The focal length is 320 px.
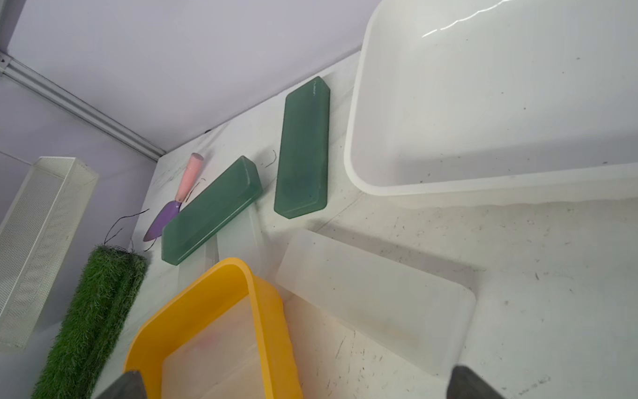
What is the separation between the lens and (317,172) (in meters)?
0.398

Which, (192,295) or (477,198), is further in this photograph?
(192,295)

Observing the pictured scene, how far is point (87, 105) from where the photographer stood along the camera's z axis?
715 mm

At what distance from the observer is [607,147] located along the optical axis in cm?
25.2

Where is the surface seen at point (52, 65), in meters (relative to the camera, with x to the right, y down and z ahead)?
(-0.563, -0.262, 0.620)

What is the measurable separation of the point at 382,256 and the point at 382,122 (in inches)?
5.39

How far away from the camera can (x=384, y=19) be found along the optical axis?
370mm

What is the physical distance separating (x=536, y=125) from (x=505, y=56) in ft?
0.273

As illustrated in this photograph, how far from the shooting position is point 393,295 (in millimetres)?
274

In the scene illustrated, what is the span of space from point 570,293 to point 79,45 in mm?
788

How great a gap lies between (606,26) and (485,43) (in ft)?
0.303

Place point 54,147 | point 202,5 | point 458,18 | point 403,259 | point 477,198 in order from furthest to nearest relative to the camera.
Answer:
1. point 54,147
2. point 202,5
3. point 458,18
4. point 403,259
5. point 477,198

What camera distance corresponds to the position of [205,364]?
368 millimetres

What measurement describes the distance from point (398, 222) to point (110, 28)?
1.892 feet

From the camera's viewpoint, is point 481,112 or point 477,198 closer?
point 477,198

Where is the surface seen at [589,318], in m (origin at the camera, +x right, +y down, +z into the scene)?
(0.176, 0.073, 0.222)

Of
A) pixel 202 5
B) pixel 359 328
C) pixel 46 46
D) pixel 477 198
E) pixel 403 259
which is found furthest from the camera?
pixel 46 46

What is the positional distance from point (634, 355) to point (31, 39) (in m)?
0.910

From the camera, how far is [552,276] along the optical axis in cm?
24.2

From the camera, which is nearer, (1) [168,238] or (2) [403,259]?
(2) [403,259]

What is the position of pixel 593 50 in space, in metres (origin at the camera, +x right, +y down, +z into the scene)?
(0.226, -0.115, 0.284)

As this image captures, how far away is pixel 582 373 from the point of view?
0.698 feet

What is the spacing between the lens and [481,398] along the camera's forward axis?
83 mm
